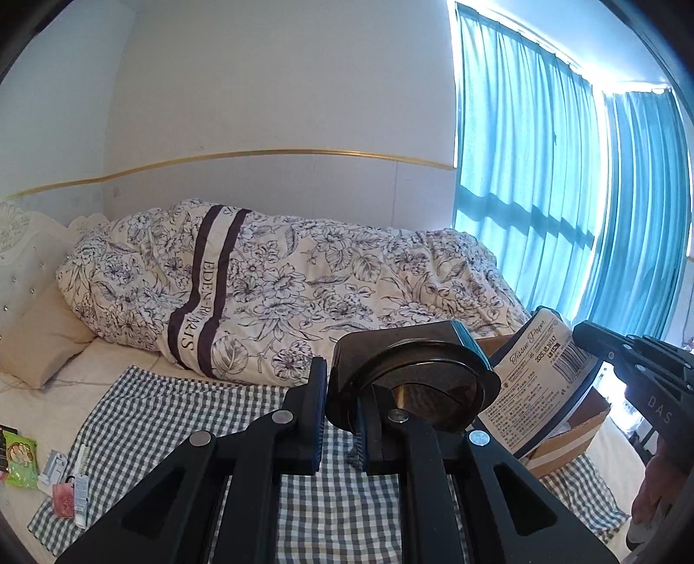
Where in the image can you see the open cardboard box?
[577, 438]

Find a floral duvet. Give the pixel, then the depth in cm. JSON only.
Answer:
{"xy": [304, 286], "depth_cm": 78.9}

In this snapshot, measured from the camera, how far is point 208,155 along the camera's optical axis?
110.0 centimetres

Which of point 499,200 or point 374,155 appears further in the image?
point 499,200

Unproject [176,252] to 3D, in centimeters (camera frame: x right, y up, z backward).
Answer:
(-51.9, 14.8, -75.3)

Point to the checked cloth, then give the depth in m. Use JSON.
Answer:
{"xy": [174, 417], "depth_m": 0.443}

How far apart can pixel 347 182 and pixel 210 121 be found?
79.2 centimetres

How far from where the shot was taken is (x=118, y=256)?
65.4 cm

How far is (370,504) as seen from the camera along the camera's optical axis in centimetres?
31.4

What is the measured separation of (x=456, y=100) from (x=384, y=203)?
739 millimetres

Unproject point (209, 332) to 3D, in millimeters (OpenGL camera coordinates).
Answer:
(-300, -83, -579)

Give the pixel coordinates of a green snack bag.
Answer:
(20, 456)

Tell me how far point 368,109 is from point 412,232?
694 mm

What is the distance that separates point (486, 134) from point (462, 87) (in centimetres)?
31.0

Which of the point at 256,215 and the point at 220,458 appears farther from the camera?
the point at 256,215

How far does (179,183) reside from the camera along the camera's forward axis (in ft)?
3.70

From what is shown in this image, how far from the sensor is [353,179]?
1197 millimetres

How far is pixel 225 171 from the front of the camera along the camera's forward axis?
3.717 ft

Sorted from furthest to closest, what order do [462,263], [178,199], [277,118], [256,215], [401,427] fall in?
[178,199]
[277,118]
[256,215]
[462,263]
[401,427]

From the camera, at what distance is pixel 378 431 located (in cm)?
7.0

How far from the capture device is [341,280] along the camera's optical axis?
794 millimetres
